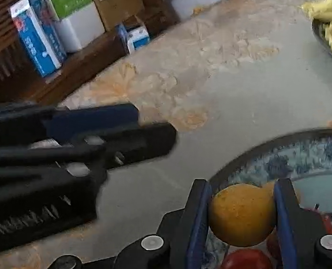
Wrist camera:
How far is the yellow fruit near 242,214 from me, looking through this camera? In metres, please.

0.101

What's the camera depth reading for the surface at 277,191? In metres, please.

0.105

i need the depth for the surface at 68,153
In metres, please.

0.105

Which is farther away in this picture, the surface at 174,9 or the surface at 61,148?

surface at 174,9

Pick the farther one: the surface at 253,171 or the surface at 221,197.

surface at 253,171

